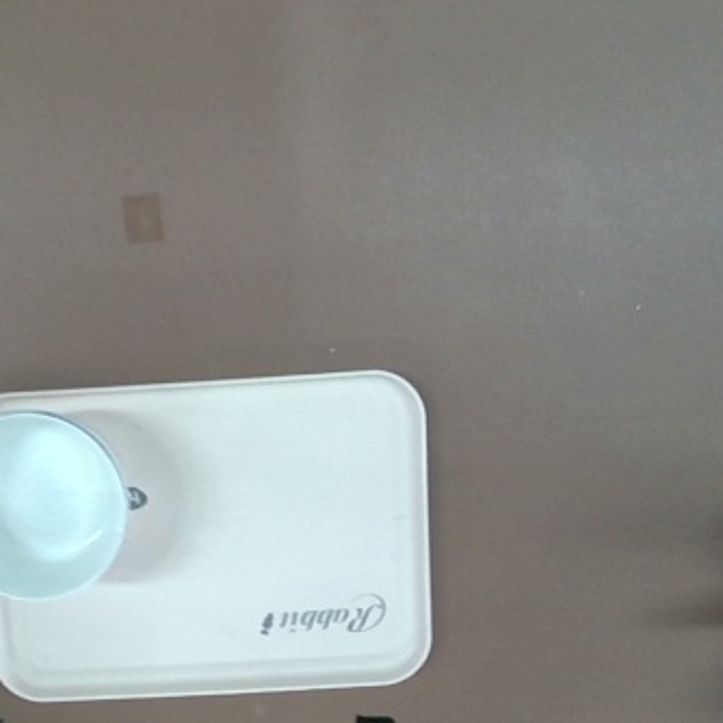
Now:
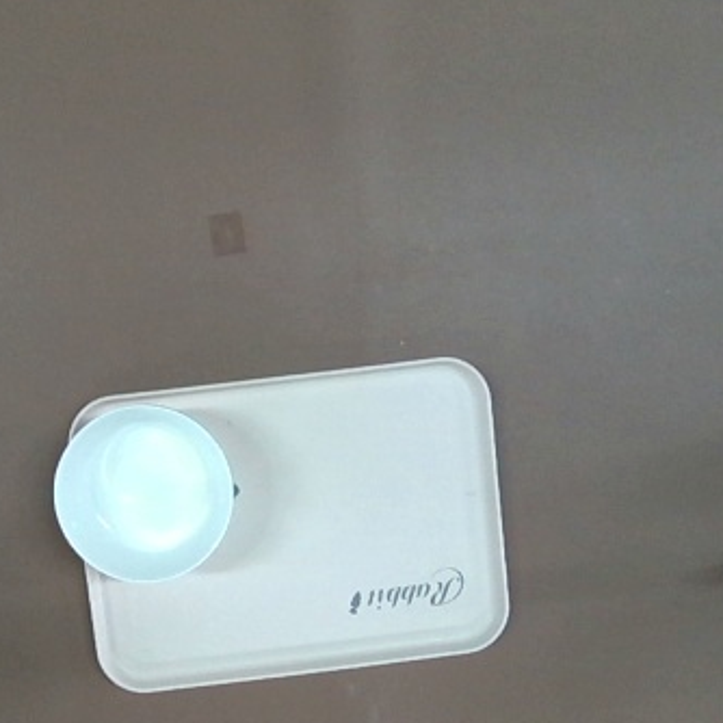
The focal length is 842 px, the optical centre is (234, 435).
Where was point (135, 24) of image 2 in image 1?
out of view
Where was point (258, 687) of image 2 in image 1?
[161, 703]
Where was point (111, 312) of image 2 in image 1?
[13, 300]
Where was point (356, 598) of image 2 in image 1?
[268, 619]
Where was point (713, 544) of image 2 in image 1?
[663, 586]
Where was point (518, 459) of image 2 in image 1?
[454, 484]
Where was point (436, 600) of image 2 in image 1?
[354, 627]
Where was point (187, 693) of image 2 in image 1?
[86, 704]
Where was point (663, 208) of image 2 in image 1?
[642, 211]
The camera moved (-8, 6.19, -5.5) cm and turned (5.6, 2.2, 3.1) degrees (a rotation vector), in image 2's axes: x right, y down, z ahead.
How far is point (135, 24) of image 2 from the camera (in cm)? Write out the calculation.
In image 1: out of view, so can't triangulate
Depth by eye ≈ 58.6 cm
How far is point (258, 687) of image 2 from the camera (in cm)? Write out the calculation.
In image 1: (161, 703)
Lens distortion: small
Corrected for the turn = (161, 703) rotated by (-5.6, -2.2, -3.1) degrees = (142, 803)
Disparity in x = 142 − 258 = -116 px
Pixels from centre = 142 − 234 = -92 px
Depth = (focal length × move right − pixels from centre × move ahead) / disparity = (842 × (-8) − (-92) × (-5.5)) / (-116) = (-6736 − 506) / (-116) = -7242 / (-116) = 62.4 cm
